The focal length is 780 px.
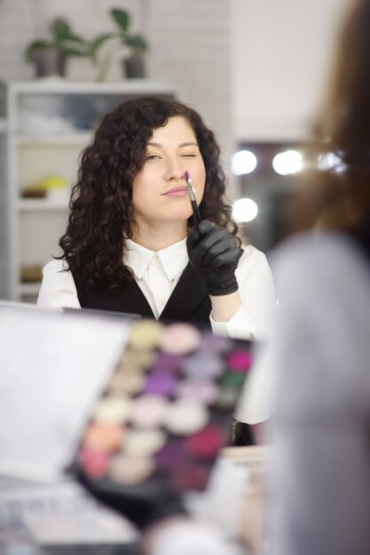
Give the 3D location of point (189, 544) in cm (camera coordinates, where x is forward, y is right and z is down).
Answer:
(61, 0, 21)

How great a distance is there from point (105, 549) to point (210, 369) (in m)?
0.18

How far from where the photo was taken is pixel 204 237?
123 centimetres

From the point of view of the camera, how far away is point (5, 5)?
12.3 feet

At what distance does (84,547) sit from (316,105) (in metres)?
0.41

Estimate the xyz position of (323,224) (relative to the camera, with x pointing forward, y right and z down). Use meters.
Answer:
(0.55, 0.10, -0.04)

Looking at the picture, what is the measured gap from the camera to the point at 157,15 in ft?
12.7

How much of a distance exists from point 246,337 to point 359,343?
0.68 m

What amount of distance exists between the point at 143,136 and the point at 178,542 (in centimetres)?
94

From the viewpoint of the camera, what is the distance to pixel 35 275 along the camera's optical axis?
3.42 m

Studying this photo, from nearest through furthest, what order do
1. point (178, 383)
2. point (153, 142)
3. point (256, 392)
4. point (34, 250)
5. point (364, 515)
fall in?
point (364, 515), point (178, 383), point (256, 392), point (153, 142), point (34, 250)

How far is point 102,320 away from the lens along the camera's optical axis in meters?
0.77

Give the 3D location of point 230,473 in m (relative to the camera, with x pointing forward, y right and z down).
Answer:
(0.71, 0.04, 0.18)

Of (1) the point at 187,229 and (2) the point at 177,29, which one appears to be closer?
(1) the point at 187,229

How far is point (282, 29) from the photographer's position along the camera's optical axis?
411cm

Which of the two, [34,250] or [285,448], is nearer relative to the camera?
[285,448]

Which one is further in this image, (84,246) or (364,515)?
(84,246)

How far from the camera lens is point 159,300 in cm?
142

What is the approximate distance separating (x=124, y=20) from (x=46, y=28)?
0.50 m

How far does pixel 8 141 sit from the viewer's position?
3395 millimetres

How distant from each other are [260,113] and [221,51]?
1.69 feet

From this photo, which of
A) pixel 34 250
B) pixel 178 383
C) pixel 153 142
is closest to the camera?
pixel 178 383

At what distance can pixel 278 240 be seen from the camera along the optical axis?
5090 mm
